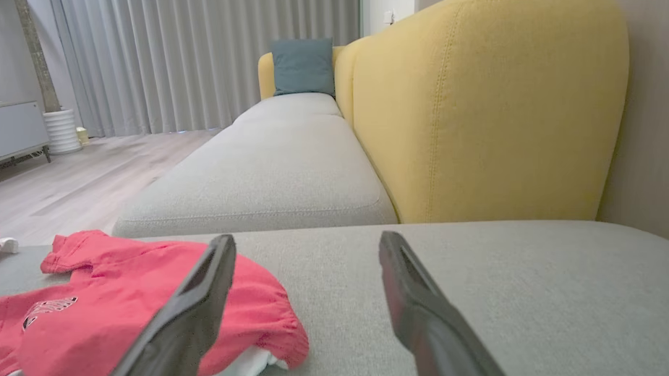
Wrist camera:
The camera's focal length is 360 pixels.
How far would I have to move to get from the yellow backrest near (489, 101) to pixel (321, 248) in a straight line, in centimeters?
approx 34 cm
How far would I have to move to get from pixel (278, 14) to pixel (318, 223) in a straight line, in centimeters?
approx 344 cm
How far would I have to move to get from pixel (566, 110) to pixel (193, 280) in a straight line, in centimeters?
approx 61 cm
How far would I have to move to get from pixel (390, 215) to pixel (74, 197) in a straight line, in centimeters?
approx 194 cm
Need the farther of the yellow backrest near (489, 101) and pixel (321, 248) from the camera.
It's the yellow backrest near (489, 101).
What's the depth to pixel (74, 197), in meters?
Looks like 1.85 m.
